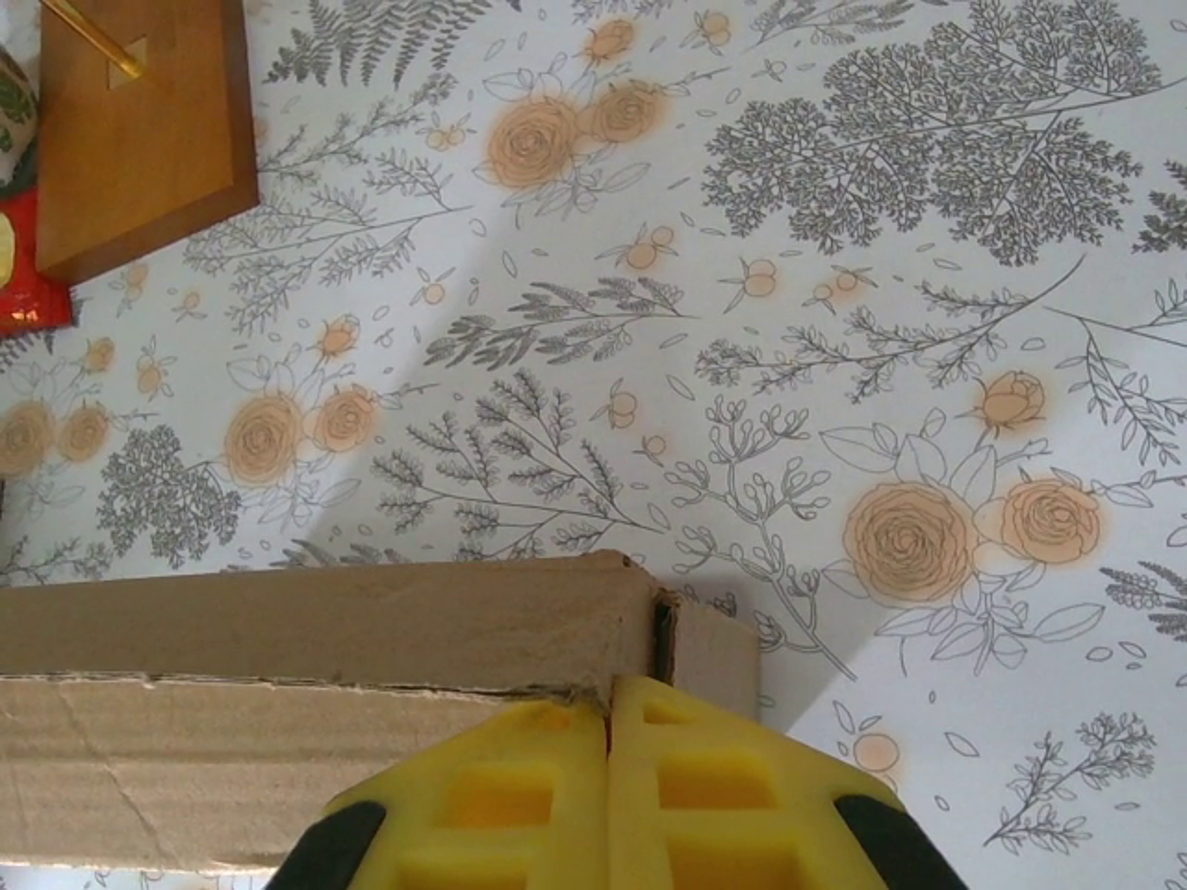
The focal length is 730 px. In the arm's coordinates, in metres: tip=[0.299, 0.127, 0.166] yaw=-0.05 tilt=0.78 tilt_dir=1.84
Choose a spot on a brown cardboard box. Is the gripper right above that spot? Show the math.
Brown cardboard box: at (188, 718)
Spot straight below the gripper: (737, 685)
Offset right in the picture ~ -0.066 m
Offset up in the picture ~ 0.000 m
Picture right, in the arm's axes = (cos(yaw), sin(yaw)) = (cos(-0.05), sin(-0.05)) = (0.999, -0.050)
Picture up, in the arm's axes = (-sin(yaw), cos(yaw)) = (0.050, 0.999)
Move = offset right * picture right + offset up * picture up = -0.066 * (0.999, -0.050) + 0.000 * (0.050, 0.999) = (-0.066, 0.003) m
New position = tip + move = (0.299, 0.127) + (-0.066, 0.003) = (0.233, 0.130) m
Length of the move = sqrt((-0.066)**2 + 0.003**2) = 0.066 m
Lined up (within 0.02 m)? 0.066 >= 0.02, so no
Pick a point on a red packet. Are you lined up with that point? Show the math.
Red packet: at (34, 305)
Spot straight below the gripper: (737, 685)
Offset right in the picture ~ -0.337 m
Offset up in the picture ~ 0.182 m
Picture right, in the arm's axes = (cos(yaw), sin(yaw)) = (cos(-0.05), sin(-0.05)) = (0.999, -0.050)
Picture up, in the arm's axes = (-sin(yaw), cos(yaw)) = (0.050, 0.999)
Move = offset right * picture right + offset up * picture up = -0.337 * (0.999, -0.050) + 0.182 * (0.050, 0.999) = (-0.328, 0.199) m
New position = tip + move = (0.299, 0.127) + (-0.328, 0.199) = (-0.029, 0.326) m
Length of the move = sqrt((-0.328)**2 + 0.199**2) = 0.384 m
Lined up (within 0.02 m)? 0.384 >= 0.02, so no
